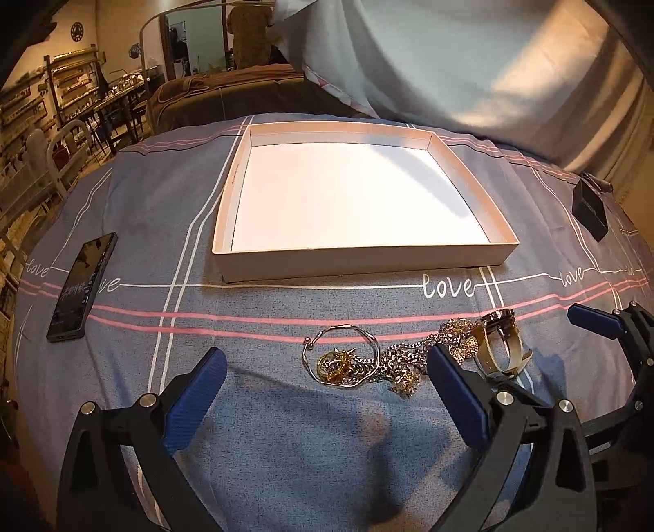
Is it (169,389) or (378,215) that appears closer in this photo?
(169,389)

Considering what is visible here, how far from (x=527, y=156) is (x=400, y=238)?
1.715 ft

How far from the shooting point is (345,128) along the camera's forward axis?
1.085ft

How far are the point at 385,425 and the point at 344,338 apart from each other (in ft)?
0.235

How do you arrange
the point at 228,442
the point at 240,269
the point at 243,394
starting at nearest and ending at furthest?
1. the point at 228,442
2. the point at 243,394
3. the point at 240,269

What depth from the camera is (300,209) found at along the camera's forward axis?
0.257 metres

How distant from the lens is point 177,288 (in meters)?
0.200

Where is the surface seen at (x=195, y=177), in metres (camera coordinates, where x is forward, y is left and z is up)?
(0.294, 0.182, 0.135)

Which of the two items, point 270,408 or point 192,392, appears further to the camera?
point 270,408

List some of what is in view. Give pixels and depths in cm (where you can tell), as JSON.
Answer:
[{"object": "pale draped sheet", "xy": [491, 74]}, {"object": "thin wire bangle", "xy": [339, 348]}, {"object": "shallow white box", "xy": [360, 258], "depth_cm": 19.7}, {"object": "small black box", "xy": [589, 209]}, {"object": "black phone", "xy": [82, 287]}, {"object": "wristwatch", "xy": [497, 348], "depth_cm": 18.7}]

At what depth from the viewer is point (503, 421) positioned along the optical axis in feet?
0.168

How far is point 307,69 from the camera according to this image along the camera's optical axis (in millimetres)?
411

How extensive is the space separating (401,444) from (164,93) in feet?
4.689

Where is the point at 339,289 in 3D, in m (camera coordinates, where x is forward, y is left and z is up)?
(0.207, -0.010, -0.012)

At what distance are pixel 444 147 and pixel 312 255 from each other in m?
0.296

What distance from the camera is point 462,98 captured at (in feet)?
1.200

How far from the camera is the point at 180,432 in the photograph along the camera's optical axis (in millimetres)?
62

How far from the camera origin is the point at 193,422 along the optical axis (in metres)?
0.072
